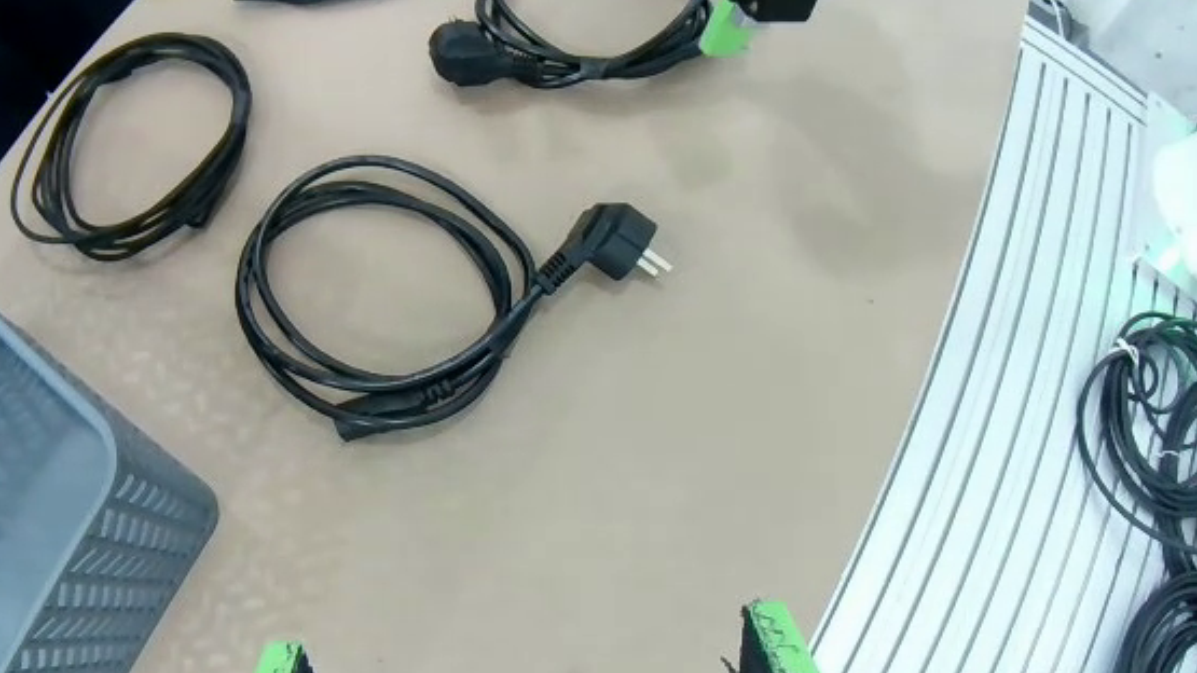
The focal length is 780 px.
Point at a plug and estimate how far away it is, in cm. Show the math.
Pixel: (611, 236)
Endpoints: (595, 207), (604, 273)
Span in the image = sqrt((604 - 595)^2 + (273 - 207)^2) = 67 px
Physical span ≈ 3.5 cm
Depth = focal length * physical span / span in the image = 780 * 3.5 / 67 = 40.7 cm
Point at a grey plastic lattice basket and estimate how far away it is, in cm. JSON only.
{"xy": [22, 536], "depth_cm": 37.9}
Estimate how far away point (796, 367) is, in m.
0.40
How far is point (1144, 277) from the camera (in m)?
0.57
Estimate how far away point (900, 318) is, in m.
0.41
